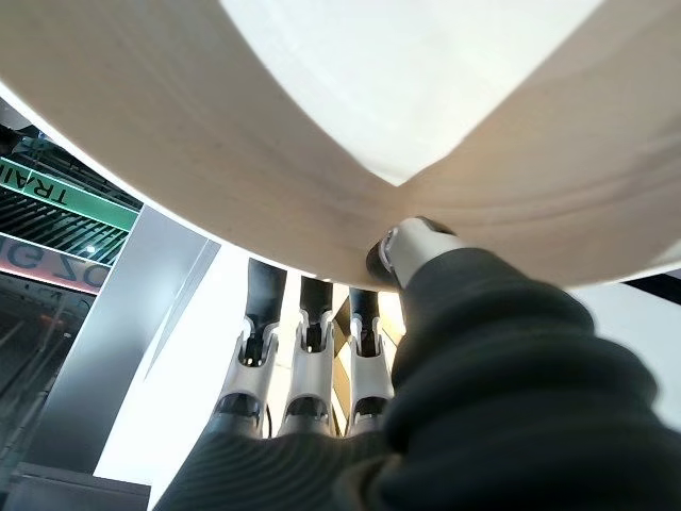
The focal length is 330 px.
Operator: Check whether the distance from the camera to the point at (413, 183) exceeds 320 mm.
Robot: No.
